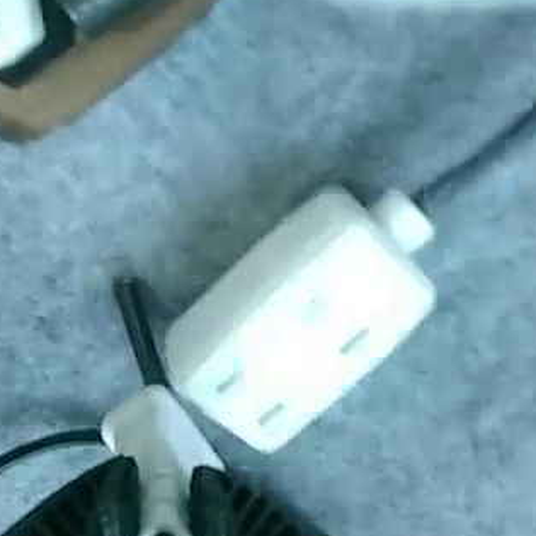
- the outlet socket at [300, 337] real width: 3.5 centimeters
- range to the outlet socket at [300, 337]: 15.2 centimeters
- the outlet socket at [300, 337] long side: 5.9 centimeters
